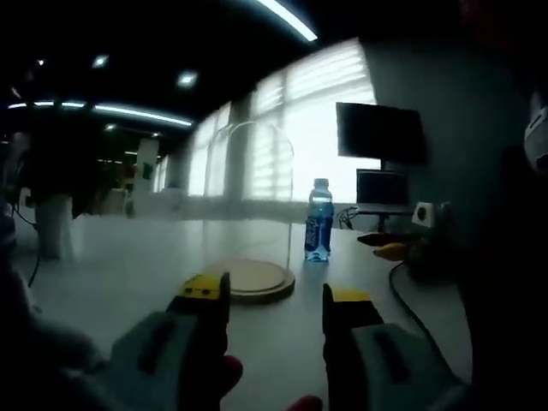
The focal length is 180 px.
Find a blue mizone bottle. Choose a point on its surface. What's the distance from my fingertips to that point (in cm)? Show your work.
Where the fingertips would meet: pixel (274, 267), depth ≈ 12.4 cm
Blue mizone bottle: pixel (320, 200), depth ≈ 44.6 cm
Ahead = object depth − fingertip depth = 44.6 − 12.4 = 32.2 cm
Right of the fingertips ≈ 11.1 cm
Down from the fingertips ≈ -4.4 cm
Total distance = √(ahead² + right² + down²) = √(32.2² + 11.1² + (-4.4)²) = 34.3 cm
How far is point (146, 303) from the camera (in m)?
0.16
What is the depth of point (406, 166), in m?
1.05
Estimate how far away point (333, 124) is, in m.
1.58
